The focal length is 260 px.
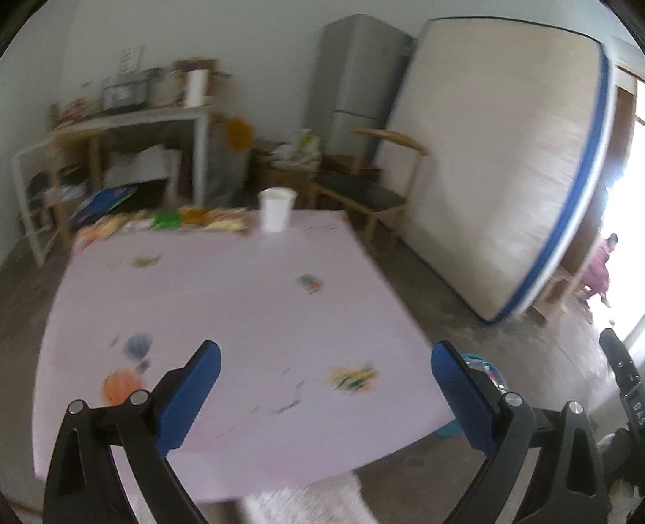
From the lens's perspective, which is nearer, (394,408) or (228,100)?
(394,408)

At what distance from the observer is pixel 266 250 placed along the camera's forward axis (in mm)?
516

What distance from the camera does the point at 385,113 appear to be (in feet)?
6.127

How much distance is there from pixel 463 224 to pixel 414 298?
0.520 m

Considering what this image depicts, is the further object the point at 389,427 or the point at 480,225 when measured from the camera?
the point at 480,225

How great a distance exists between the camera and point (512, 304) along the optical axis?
1109 millimetres

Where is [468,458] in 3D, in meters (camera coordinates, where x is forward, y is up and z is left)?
(0.577, -0.655, -0.495)

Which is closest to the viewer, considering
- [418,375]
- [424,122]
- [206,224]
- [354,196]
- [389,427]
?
[389,427]

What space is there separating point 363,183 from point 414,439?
128.4 centimetres

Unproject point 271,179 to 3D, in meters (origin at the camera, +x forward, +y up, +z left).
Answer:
(1.743, 0.585, 0.359)

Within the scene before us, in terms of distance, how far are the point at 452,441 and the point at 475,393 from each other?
88.5 cm

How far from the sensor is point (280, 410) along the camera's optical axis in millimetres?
254

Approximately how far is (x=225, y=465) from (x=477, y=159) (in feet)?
5.209

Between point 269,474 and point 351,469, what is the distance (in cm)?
8.5

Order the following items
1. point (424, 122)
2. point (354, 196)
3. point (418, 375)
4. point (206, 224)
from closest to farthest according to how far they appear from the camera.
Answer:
1. point (418, 375)
2. point (206, 224)
3. point (354, 196)
4. point (424, 122)

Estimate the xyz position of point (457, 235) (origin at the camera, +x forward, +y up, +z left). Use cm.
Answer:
(134.6, 15.8, -77.5)

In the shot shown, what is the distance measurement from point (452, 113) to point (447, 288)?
43.25 inches

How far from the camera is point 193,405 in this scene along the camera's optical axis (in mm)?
74

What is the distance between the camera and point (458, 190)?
1316 mm

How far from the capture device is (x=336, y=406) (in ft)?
0.889

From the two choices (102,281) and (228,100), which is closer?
(102,281)

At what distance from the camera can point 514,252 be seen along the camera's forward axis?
1.036 m

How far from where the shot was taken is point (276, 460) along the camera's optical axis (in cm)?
20.3
